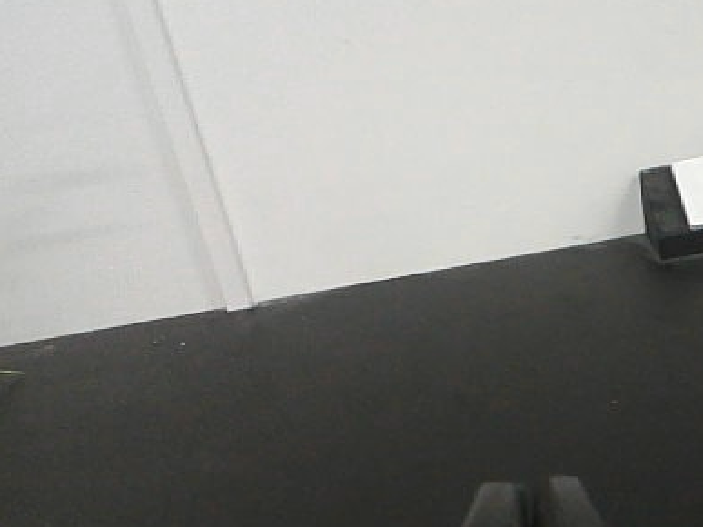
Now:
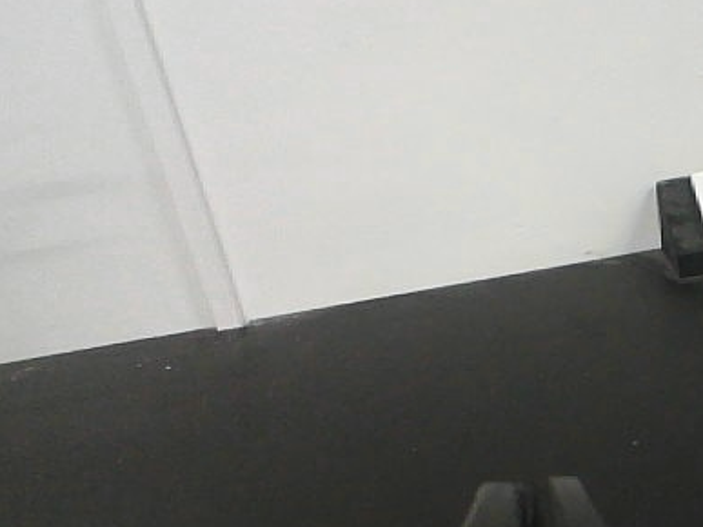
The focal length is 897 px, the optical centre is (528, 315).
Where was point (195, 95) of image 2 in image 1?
[207, 90]
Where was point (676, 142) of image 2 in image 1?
[658, 133]
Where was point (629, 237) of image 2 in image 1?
[614, 222]
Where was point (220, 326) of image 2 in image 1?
[230, 307]
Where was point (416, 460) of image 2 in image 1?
[417, 422]
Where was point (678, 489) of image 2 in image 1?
[653, 442]
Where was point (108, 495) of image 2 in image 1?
[136, 454]
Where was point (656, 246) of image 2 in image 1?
[640, 231]
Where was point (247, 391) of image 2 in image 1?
[259, 364]
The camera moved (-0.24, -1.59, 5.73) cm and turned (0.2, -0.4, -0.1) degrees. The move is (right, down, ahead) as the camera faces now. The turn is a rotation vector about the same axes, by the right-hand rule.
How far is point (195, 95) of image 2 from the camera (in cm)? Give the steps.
In image 1: (207, 90)
Lens distortion: small
With the camera's turn undone = (207, 90) rotated by (-0.2, 0.4, 0.1) degrees = (215, 93)
Parallax in x = 215 - 195 = 20 px
Pixels from centre = 215 - 528 = -313 px
Depth = (focal length * move right - pixels from centre * move ahead) / parallax = (897 * (-0.24) - (-313) * 5.73) / 20 = (-215.28 - (-1793.49)) / 20 = 1578.21 / 20 = 78.9 cm
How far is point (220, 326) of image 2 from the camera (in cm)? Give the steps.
In image 1: (230, 307)
Lens distortion: small
With the camera's turn undone = (230, 307) rotated by (-0.2, 0.4, 0.1) degrees = (237, 310)
Parallax in x = 237 - 220 = 17 px
Pixels from centre = 237 - 528 = -291 px
Depth = (focal length * move right - pixels from centre * move ahead) / parallax = (897 * (-0.24) - (-291) * 5.73) / 17 = (-215.28 - (-1667.43)) / 17 = 1452.15 / 17 = 85.4 cm
